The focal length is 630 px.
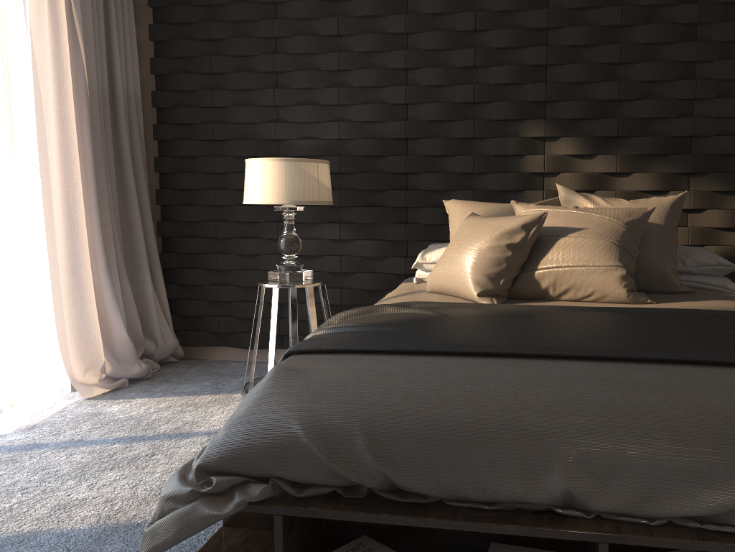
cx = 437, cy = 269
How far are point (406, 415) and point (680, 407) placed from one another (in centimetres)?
67

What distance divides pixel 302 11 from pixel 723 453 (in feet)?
10.8

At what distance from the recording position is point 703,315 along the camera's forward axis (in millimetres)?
2200

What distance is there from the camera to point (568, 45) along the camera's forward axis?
3.51 m

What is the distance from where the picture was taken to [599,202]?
9.89 feet

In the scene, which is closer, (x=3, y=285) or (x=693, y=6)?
(x=3, y=285)

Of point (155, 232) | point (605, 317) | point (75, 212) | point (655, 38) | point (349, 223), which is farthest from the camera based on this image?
point (155, 232)

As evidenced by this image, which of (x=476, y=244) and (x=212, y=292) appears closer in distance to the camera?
(x=476, y=244)

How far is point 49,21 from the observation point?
10.1 ft

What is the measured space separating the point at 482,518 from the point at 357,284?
2425 millimetres

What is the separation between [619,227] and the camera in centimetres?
267

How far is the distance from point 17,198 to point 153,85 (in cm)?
136

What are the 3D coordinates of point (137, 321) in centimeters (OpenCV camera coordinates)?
(-172, 30, 364)

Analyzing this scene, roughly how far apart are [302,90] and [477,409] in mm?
2761

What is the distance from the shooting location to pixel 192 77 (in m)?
3.84

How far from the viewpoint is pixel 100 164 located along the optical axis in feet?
11.2

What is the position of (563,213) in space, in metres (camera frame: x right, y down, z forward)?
(0.55, -0.24, 2.75)

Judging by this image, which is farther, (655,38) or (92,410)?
(655,38)

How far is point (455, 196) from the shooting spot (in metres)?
3.69

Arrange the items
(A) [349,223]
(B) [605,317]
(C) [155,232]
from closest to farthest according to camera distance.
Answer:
(B) [605,317]
(A) [349,223]
(C) [155,232]

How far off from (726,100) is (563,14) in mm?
997

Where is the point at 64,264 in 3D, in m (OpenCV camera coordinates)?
(-1.88, -0.03, 3.18)

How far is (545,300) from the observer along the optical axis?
8.76ft
